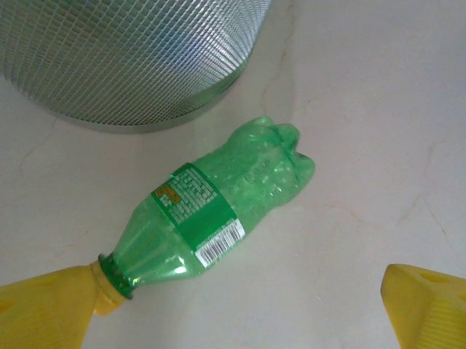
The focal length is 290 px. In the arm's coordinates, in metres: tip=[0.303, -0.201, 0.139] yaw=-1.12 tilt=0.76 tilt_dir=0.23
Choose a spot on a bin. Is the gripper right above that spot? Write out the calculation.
Bin: pixel (131, 58)
Spot straight below the gripper: (211, 271)
Gap right in the image ~ -0.044 m
Gap up in the image ~ 0.095 m
Image right, in the arm's axes = (cos(yaw), sin(yaw)) = (cos(-1.12), sin(-1.12)) = (0.436, -0.900)
Image up, in the arm's axes = (-sin(yaw), cos(yaw)) = (0.900, 0.436)
Move = gap right * image right + gap up * image up = -0.044 * (0.436, -0.900) + 0.095 * (0.900, 0.436) = (0.066, 0.081) m
New position = tip + move = (0.303, -0.201) + (0.066, 0.081) = (0.369, -0.120) m
Length of the move = sqrt(0.066**2 + 0.081**2) = 0.104 m
Lined up (within 0.02 m)? 0.104 >= 0.02, so no
